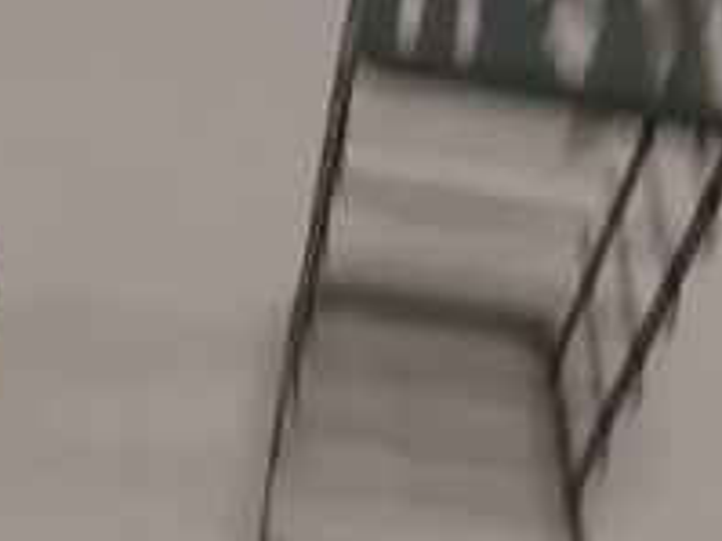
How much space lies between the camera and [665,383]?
1.732ft

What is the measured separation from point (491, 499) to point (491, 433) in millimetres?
36

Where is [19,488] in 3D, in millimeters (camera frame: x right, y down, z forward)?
(-122, 78, 419)

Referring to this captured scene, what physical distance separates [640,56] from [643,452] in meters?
0.226

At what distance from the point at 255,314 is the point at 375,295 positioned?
0.188 ft

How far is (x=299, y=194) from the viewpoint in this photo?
0.594 meters

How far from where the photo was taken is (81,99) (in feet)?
2.053

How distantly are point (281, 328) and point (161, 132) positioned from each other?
159 mm

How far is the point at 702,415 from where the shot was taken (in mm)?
514

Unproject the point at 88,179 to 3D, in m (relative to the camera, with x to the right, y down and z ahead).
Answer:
(-0.131, -0.043, 0.571)

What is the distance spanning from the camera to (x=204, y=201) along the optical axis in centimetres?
57.5

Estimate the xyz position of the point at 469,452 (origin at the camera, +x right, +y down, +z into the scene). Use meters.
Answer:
(0.043, 0.073, 0.470)

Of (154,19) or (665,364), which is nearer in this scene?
(665,364)

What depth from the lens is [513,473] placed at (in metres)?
0.465

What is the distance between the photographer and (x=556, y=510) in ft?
1.488

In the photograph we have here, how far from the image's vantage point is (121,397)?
462 mm

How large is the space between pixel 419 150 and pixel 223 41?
0.144 metres

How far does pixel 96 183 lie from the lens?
0.570 m

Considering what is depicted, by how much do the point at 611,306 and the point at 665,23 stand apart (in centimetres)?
25.5
